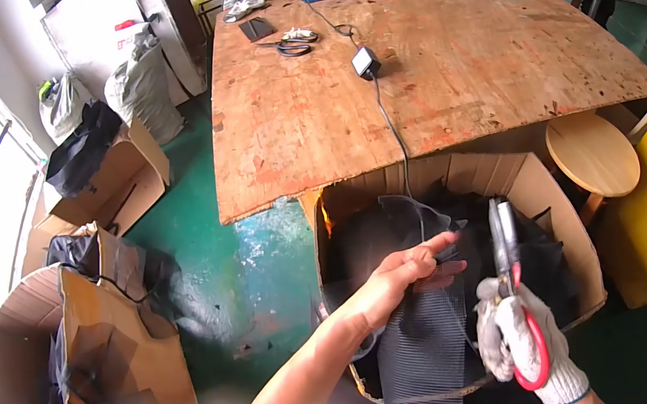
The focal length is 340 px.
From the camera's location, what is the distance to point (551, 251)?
1.640 feet

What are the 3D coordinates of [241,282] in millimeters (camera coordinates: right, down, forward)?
(-342, 322, 1324)

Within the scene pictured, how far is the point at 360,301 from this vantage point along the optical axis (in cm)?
33.9

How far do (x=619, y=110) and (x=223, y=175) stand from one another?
1.35m

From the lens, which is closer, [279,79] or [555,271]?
[555,271]

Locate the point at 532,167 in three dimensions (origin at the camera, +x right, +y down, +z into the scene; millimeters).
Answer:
(476, -90, 665)

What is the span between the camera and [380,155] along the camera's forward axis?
55.1 cm

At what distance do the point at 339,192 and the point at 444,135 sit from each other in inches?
11.12

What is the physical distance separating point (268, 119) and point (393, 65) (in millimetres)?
295

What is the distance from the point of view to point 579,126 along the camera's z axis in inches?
25.88

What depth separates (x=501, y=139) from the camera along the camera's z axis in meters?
0.92

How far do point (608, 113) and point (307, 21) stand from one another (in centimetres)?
109.8

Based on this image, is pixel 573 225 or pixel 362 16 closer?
pixel 573 225

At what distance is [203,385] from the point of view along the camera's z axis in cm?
110.2

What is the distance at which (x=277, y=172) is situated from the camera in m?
0.58

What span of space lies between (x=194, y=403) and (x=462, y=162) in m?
1.23

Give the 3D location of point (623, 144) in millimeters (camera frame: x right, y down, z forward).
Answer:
(759, -177, 600)

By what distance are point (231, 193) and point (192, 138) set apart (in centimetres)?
156.0

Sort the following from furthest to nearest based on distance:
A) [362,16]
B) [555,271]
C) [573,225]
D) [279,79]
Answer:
[362,16]
[279,79]
[573,225]
[555,271]

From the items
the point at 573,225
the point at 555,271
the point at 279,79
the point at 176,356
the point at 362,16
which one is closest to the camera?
the point at 555,271

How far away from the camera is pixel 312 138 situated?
23.78 inches

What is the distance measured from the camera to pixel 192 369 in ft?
3.76
